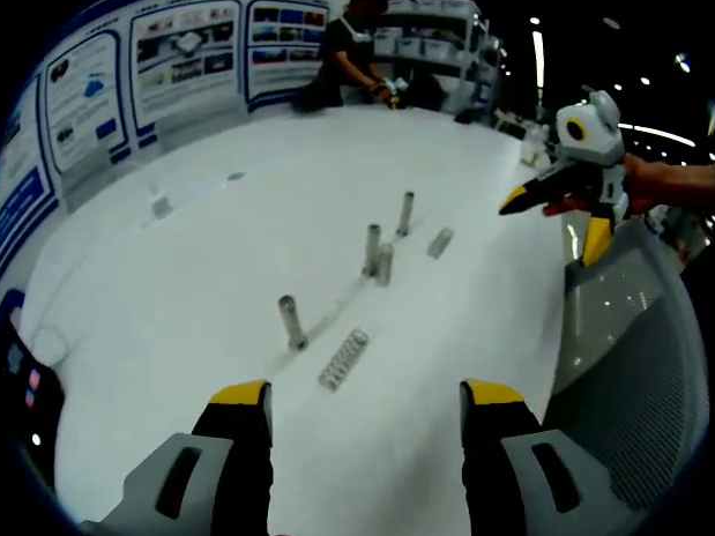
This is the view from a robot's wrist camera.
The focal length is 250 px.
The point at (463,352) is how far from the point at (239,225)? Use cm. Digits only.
31.4
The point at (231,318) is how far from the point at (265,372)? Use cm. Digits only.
6.7
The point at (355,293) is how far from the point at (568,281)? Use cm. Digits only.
34.1
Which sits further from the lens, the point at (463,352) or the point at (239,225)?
point at (239,225)
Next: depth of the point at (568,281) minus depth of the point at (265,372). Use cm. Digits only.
10.8
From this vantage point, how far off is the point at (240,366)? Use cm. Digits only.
17.5
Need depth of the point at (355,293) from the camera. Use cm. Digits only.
23.9
